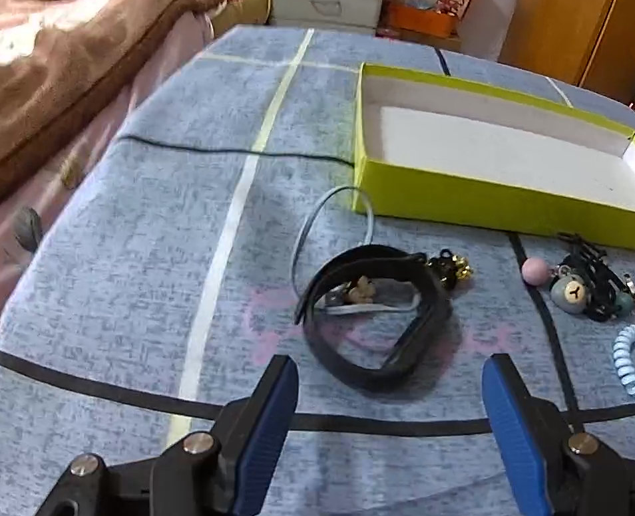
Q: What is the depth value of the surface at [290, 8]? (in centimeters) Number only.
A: 123.5
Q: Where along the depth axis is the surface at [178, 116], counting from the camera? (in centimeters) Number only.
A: 27.6
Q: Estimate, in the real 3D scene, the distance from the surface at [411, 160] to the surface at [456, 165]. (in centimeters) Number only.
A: 3.3
